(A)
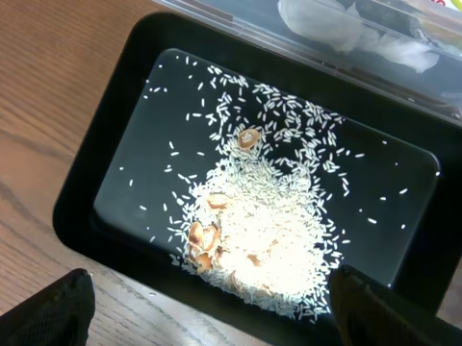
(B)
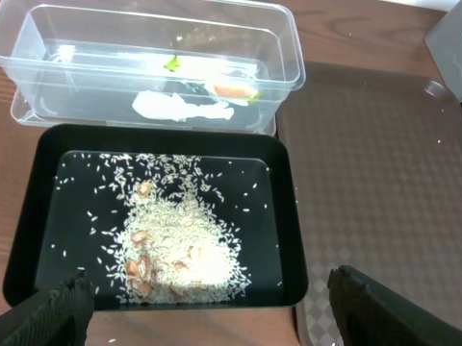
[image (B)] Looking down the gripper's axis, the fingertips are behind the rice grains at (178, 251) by 7.2 in.
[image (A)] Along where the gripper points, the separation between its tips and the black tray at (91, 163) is 5.9 in.
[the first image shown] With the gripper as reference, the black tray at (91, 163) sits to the left.
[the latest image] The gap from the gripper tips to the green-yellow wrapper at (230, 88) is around 10.3 in.
